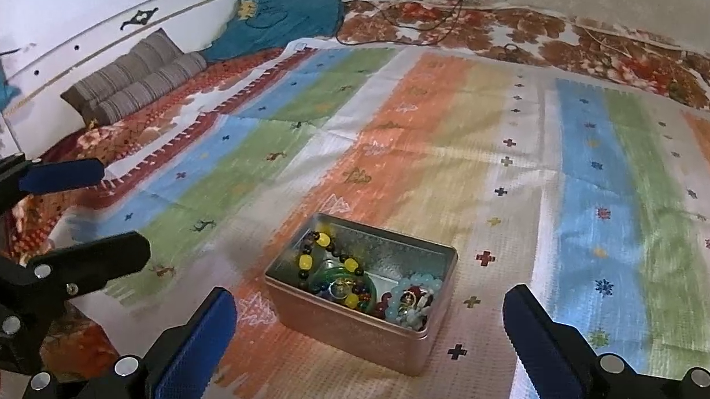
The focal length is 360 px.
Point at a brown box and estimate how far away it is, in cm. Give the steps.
Pixel: (391, 257)
Endpoints: (336, 347), (380, 229)
Span in the image = √((380 - 336)² + (347 - 229)²) = 126 px
Actual span ≈ 11.2 cm
Distance = focal length × actual span / span in the image = 360 × 11.2 / 126 = 32.0 cm
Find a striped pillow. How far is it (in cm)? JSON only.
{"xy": [181, 69], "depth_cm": 82.9}
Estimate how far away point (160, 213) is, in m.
0.43
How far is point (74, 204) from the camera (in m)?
0.38
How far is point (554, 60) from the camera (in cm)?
76.5
